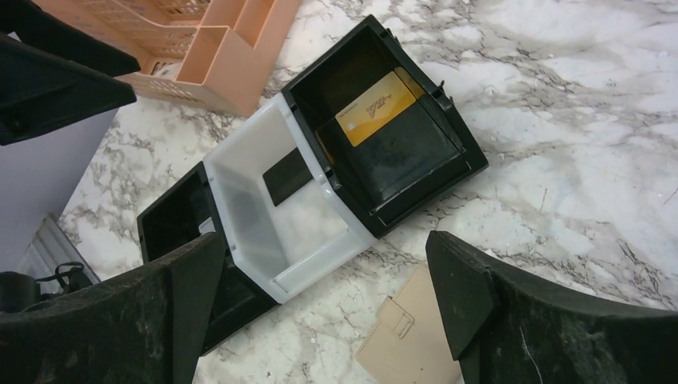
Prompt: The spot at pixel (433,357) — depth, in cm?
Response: 28.0 centimetres.

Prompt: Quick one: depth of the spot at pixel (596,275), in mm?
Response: 262 millimetres.

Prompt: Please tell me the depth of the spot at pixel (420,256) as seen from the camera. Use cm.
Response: 32.9 centimetres.

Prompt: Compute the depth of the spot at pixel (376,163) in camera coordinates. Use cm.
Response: 37.6 centimetres.

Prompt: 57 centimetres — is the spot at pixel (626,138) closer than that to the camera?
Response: Yep.

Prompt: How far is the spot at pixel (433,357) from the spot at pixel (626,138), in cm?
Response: 23.7 centimetres.

